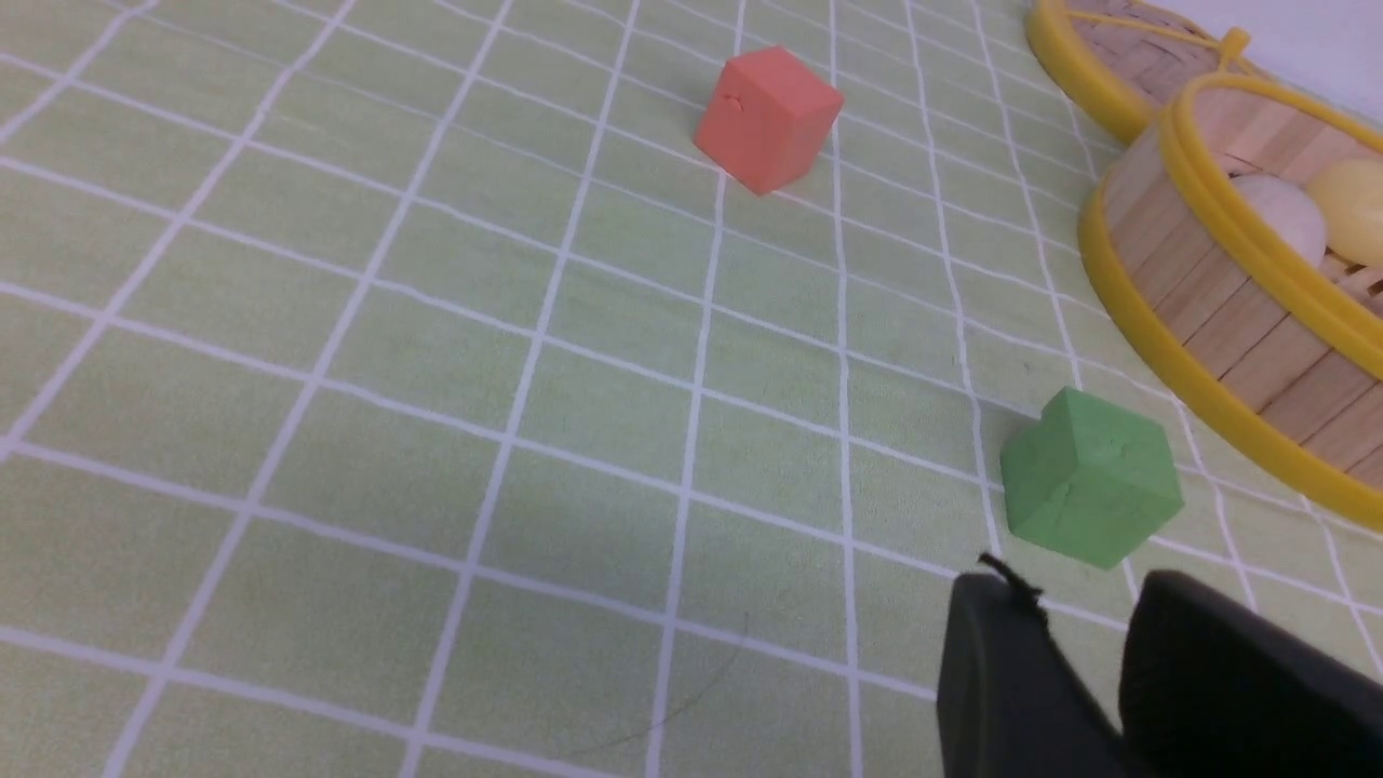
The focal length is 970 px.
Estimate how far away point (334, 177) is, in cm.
28.6
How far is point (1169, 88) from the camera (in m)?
0.56
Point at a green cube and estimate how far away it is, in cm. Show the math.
Location: (1092, 487)
Opposite edges: (1005, 445), (1174, 516)
Size in pixels = √((1174 − 1005)² + (516 − 445)²) = 183 px
True size ≈ 5.3 cm
Distance = focal length × true size / size in pixels = 970 × 5.3 / 183 = 28.1 cm
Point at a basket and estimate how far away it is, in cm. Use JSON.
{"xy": [1250, 325], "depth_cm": 36.1}
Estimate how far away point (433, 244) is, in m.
0.28
